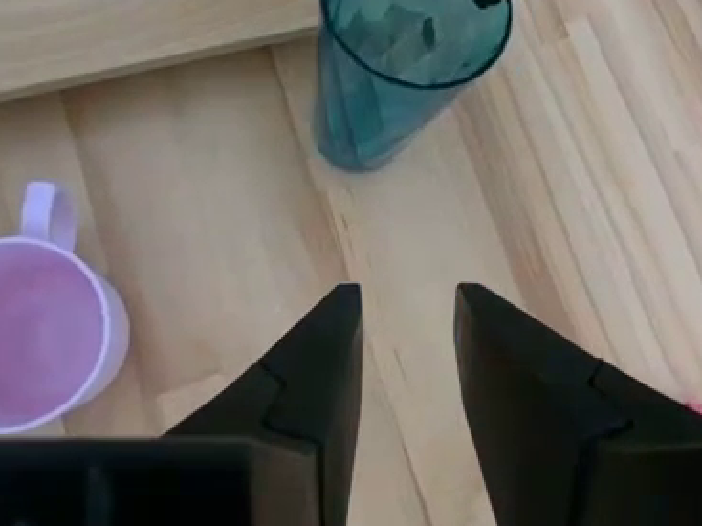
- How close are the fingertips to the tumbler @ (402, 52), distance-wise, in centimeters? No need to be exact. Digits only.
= 26
